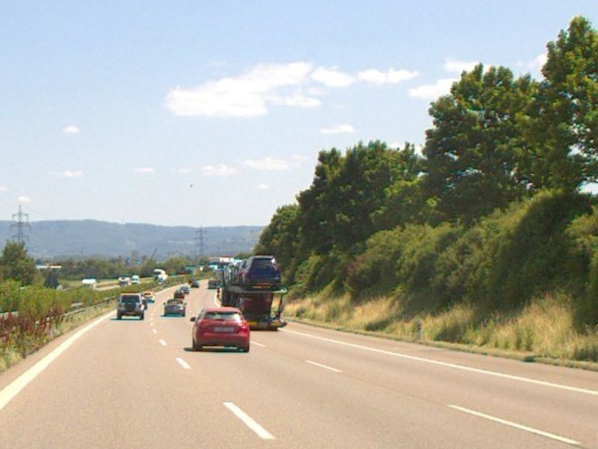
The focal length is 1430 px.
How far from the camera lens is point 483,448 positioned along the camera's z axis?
1642 cm

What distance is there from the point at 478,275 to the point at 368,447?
2341 inches

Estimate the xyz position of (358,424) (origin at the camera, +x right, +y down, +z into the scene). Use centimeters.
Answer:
(79, 256, 1923)

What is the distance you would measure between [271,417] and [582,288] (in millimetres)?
42689

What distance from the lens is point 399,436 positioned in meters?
17.7

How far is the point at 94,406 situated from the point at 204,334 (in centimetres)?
2354

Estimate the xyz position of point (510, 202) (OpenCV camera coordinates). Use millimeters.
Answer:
(11672, -1083, 81335)

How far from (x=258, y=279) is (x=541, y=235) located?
56.1 feet

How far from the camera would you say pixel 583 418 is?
839 inches

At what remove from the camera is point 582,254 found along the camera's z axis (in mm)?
62527

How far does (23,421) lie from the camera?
18.7 metres

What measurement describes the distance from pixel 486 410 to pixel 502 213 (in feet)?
191

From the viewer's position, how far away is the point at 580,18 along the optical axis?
220 feet

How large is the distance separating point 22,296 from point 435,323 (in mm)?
26848

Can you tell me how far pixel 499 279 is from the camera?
6973 cm

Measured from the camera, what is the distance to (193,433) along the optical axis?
57.3 ft

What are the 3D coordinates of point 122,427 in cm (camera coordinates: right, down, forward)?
(-225, 247, 1805)

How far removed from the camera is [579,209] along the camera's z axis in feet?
216
